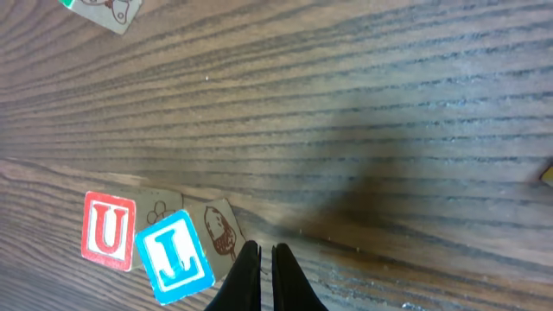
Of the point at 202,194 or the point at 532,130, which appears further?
the point at 202,194

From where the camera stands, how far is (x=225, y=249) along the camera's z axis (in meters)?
0.12

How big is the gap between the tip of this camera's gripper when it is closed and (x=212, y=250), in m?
0.03

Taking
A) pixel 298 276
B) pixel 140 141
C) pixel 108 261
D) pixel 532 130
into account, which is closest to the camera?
pixel 298 276

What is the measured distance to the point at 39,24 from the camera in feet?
0.62

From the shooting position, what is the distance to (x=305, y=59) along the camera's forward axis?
0.12m

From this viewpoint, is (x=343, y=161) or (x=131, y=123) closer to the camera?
(x=343, y=161)

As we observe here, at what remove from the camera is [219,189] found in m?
0.14

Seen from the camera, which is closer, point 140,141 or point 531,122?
point 531,122

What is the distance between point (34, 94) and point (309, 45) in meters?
0.19

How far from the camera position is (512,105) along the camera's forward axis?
0.10 m

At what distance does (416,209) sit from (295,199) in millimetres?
48

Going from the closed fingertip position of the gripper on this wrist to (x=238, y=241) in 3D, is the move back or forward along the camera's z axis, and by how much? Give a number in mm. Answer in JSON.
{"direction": "forward", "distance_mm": 30}

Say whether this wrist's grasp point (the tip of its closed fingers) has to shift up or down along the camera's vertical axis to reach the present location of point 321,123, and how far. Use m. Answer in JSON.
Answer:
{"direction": "up", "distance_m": 0.048}

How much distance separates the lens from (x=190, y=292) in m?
0.10

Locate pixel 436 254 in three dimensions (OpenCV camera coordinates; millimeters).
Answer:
(60, 37, 103)

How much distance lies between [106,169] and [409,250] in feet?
0.53

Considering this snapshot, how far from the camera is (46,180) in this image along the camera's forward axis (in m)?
0.18

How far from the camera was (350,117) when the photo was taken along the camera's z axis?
11.5cm

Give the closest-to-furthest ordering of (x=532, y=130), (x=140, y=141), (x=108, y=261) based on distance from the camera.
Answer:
1. (x=532, y=130)
2. (x=108, y=261)
3. (x=140, y=141)

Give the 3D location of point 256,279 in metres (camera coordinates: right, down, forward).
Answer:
(-0.004, 0.031, 0.070)

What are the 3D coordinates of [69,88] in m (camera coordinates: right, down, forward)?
(-0.130, -0.042, 0.176)

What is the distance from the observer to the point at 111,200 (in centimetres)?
12.0

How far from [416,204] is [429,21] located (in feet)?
0.23

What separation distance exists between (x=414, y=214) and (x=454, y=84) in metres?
0.05

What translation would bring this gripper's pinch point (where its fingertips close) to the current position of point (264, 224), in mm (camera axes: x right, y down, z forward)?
(-4, -3, 33)

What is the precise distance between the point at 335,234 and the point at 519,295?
0.06 metres
